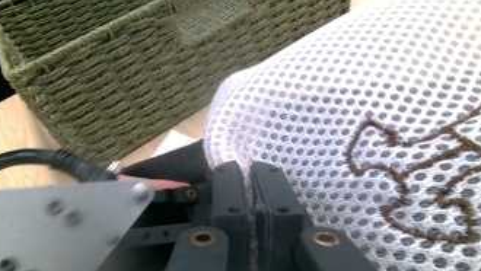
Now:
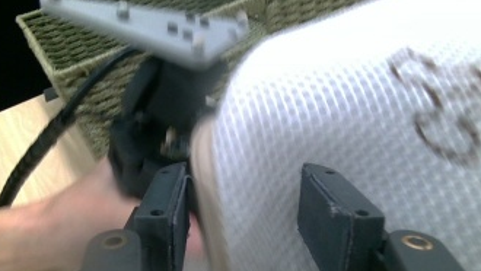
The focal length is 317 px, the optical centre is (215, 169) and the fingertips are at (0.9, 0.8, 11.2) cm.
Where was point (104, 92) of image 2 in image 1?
[69, 88]
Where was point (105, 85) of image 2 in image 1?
[69, 80]
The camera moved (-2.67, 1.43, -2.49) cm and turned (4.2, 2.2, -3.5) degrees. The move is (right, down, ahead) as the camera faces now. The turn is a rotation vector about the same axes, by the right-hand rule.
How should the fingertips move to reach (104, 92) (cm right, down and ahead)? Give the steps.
Same point in image 1: (69, 88)
Lens distortion: small
Corrected for the turn = (69, 88) rotated by (-4.2, -2.2, 3.5) degrees = (61, 102)
Parallax in x = 61 - 104 = -43 px
Pixels from centre = 61 - 215 = -154 px
Depth = (focal length * move right - pixels from centre * move ahead) / parallax = (317 * (-2.67) - (-154) * (-2.49)) / (-43) = (-846.39 - 383.46) / (-43) = -1229.85 / (-43) = 28.6 cm
Right of the camera = (x - centre x) * depth / focal length = (104 - 215) * 28.6 / 317 = -10.0 cm
Down from the camera = (y - centre y) * depth / focal length = (92 - 169) * 28.6 / 317 = -6.9 cm
Offset = (right, down, depth) - fingertips = (-10.0, -6.9, 28.6) - (0.9, 0.8, 11.2) = (-10.9, -7.7, 17.4) cm
Between the fingers? no
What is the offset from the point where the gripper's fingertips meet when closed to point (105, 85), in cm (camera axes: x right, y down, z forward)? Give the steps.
Same point in image 1: (69, 80)
Lens distortion: small
Corrected for the turn = (69, 80) rotated by (-4.2, -2.2, 3.5) degrees = (62, 94)
Parallax in x = 62 - 105 = -43 px
Pixels from centre = 62 - 215 = -153 px
Depth = (focal length * move right - pixels from centre * move ahead) / parallax = (317 * (-2.67) - (-153) * (-2.49)) / (-43) = (-846.39 - 380.97) / (-43) = -1227.36 / (-43) = 28.5 cm
Right of the camera = (x - centre x) * depth / focal length = (105 - 215) * 28.5 / 317 = -9.9 cm
Down from the camera = (y - centre y) * depth / focal length = (85 - 169) * 28.5 / 317 = -7.6 cm
Offset = (right, down, depth) - fingertips = (-9.9, -7.6, 28.5) - (0.9, 0.8, 11.2) = (-10.8, -8.4, 17.3) cm
Between the fingers? no
